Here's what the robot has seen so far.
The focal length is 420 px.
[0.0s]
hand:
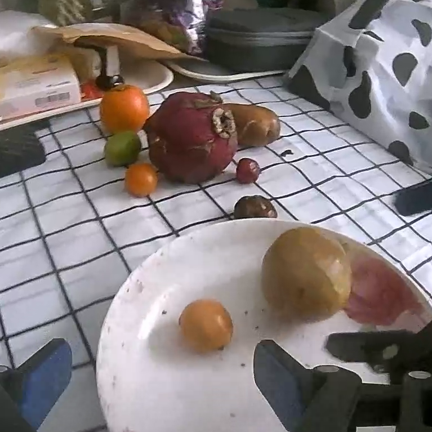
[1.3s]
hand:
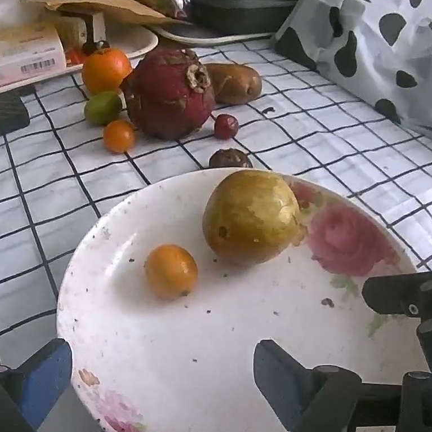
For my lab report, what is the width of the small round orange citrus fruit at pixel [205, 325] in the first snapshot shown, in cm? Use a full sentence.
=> Edge to edge, the small round orange citrus fruit at pixel [205, 325] in the first snapshot shown spans 2.9 cm.
